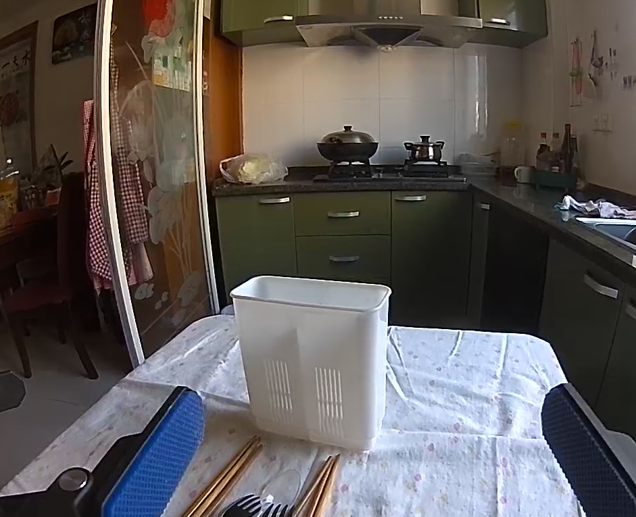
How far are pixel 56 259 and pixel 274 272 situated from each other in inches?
47.30

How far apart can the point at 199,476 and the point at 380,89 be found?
2.43 m

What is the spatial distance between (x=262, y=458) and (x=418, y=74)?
2465 mm

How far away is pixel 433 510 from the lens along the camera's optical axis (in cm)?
30.6

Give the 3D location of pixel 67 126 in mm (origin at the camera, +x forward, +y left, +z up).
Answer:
(2529, 1848, 966)

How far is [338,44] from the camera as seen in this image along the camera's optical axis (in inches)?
91.71

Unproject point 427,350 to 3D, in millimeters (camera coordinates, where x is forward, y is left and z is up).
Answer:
(593, -161, -137)

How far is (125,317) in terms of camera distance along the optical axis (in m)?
1.30

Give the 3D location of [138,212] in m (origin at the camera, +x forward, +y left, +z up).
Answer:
(1.423, 0.660, 0.172)

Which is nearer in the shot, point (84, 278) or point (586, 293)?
point (586, 293)

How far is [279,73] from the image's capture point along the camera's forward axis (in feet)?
7.95

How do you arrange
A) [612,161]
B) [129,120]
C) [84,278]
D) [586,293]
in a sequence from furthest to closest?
1. [84,278]
2. [612,161]
3. [129,120]
4. [586,293]

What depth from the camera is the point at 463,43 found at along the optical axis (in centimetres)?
217.0

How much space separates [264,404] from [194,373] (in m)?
0.18

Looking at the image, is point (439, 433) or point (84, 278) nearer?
point (439, 433)

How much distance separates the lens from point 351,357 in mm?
365

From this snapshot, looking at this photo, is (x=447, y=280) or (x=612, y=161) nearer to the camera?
(x=612, y=161)

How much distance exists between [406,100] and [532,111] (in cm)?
78.6

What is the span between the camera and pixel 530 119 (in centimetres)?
222.2

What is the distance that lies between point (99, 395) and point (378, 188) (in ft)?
5.53

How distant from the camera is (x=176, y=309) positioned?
5.634ft

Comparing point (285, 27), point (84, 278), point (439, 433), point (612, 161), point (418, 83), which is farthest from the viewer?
point (418, 83)

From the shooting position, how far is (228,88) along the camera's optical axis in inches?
90.92
